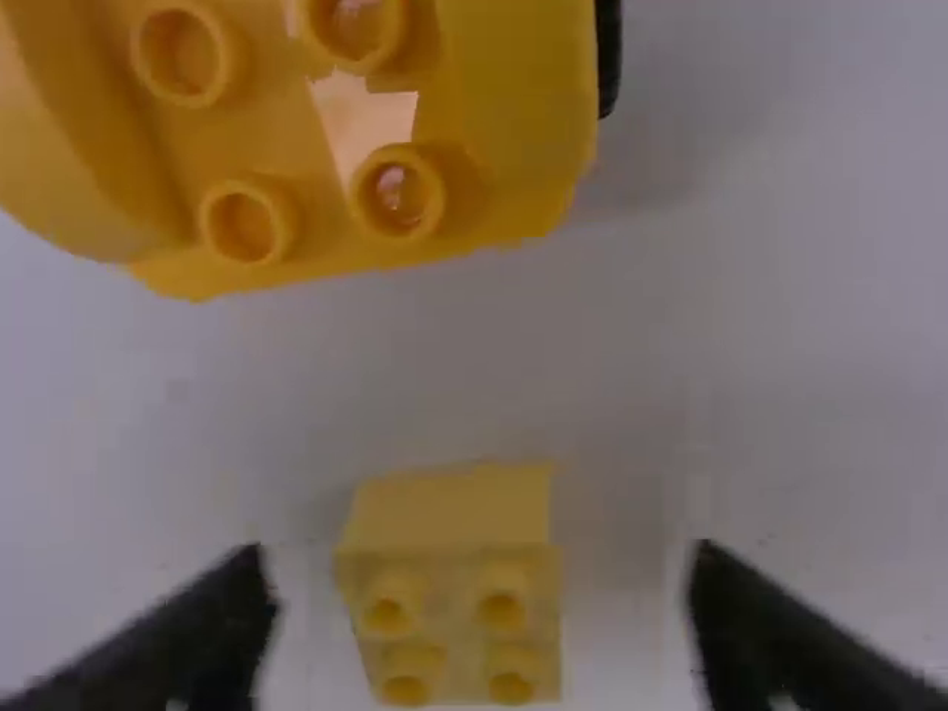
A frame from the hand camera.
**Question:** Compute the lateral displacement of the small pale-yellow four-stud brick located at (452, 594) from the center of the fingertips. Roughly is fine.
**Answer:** 4 mm left.

